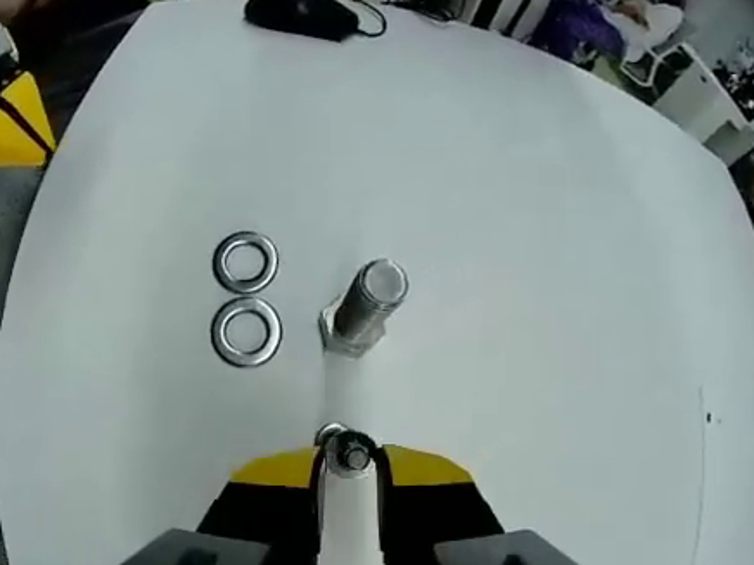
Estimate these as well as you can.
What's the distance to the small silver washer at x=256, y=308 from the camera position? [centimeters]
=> 18.4 cm
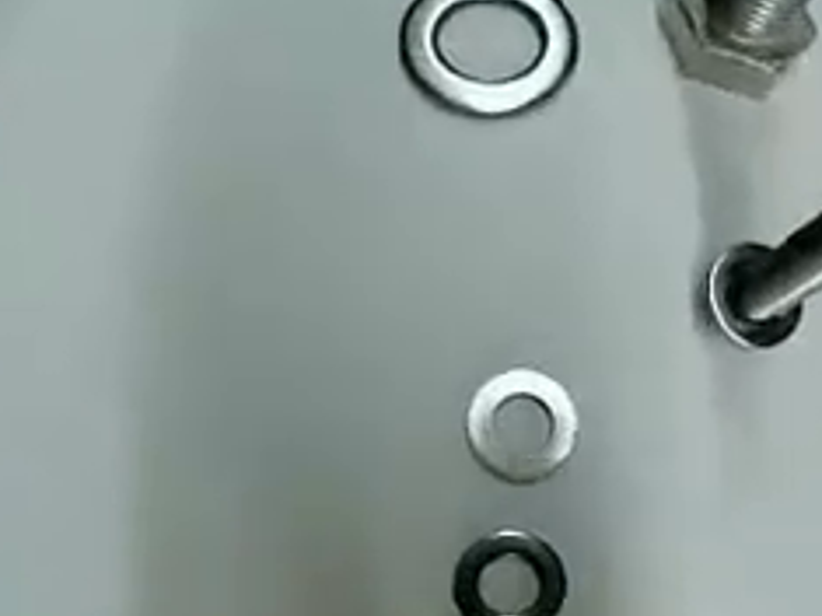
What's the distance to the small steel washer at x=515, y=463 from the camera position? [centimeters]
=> 12.8 cm
